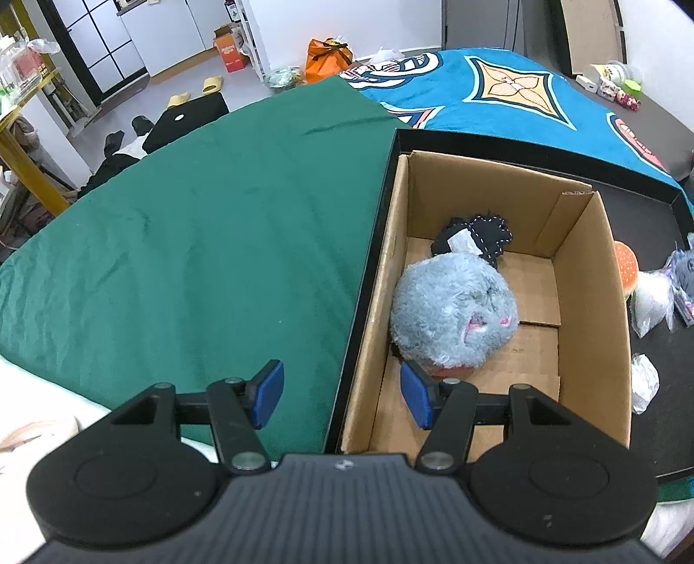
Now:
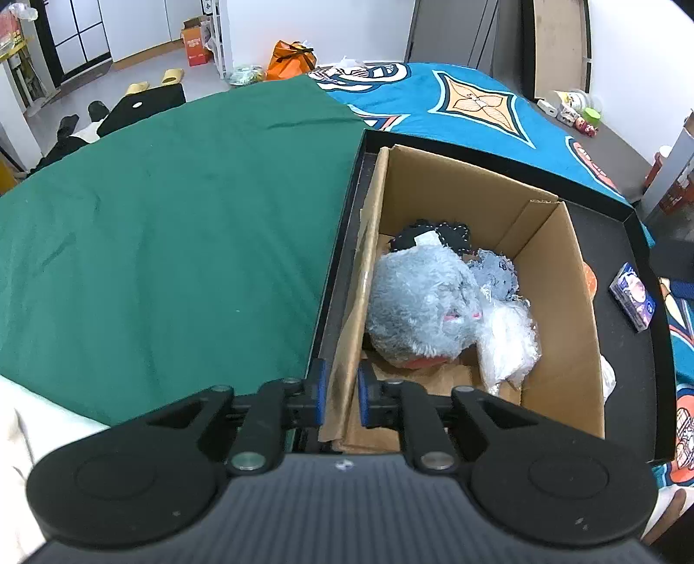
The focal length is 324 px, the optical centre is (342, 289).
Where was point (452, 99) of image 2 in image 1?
[487, 84]
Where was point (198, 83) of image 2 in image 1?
[239, 89]
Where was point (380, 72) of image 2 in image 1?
[411, 64]
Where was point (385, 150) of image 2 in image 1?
[403, 158]
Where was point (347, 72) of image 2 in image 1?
[378, 68]
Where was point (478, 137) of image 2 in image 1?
[515, 124]
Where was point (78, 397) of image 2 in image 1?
hidden
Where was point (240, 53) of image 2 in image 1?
[275, 55]
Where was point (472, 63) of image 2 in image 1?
[507, 42]
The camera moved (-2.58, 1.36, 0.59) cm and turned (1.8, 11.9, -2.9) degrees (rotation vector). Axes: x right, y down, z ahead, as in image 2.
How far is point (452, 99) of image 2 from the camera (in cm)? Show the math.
In image 1: (487, 84)
Lens distortion: too large to triangulate
Depth ≈ 46.6 cm
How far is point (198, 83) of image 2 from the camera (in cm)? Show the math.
In image 1: (239, 89)
Lens distortion: too large to triangulate
Depth ≈ 131.3 cm
